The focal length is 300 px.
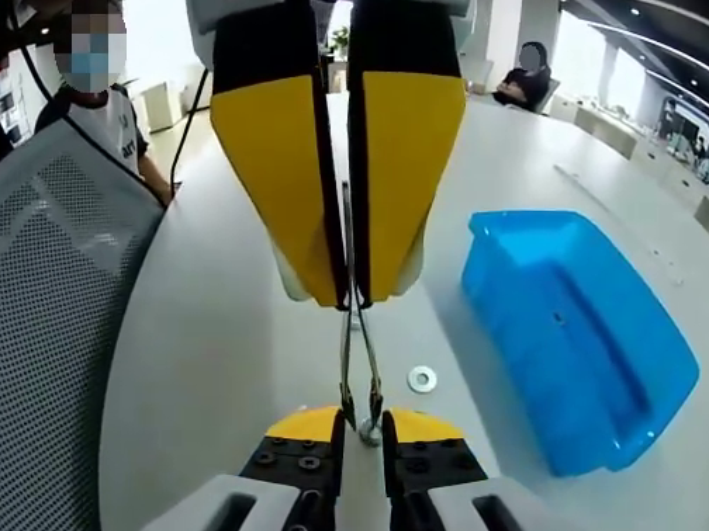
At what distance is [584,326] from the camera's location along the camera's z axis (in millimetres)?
170

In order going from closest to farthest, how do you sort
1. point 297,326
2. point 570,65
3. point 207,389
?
point 207,389, point 297,326, point 570,65

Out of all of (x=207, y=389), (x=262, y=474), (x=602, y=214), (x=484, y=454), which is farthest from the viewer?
(x=602, y=214)

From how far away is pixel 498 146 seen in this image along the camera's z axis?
0.440 m

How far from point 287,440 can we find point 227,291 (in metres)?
0.140

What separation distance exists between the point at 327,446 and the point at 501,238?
0.562 ft

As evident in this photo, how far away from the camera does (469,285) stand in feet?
0.625

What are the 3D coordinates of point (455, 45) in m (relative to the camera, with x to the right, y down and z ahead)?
(0.021, -0.047, 0.048)

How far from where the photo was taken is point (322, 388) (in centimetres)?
14.5

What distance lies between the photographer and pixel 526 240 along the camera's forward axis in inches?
7.60

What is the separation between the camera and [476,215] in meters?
0.173

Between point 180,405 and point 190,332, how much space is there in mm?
50

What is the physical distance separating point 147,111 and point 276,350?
14.021 ft

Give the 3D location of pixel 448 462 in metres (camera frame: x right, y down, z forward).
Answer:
(0.025, 0.053, 0.064)

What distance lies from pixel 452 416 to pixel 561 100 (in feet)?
11.360

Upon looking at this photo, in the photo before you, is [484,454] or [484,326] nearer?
[484,454]

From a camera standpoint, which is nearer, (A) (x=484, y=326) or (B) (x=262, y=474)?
(B) (x=262, y=474)

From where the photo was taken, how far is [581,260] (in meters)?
0.191

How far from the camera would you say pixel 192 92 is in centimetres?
328.3

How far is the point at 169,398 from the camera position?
5.20 inches

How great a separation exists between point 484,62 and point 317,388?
381.2 centimetres

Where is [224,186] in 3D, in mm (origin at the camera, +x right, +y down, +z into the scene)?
(-148, -91, 307)

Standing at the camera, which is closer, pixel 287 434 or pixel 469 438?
pixel 287 434
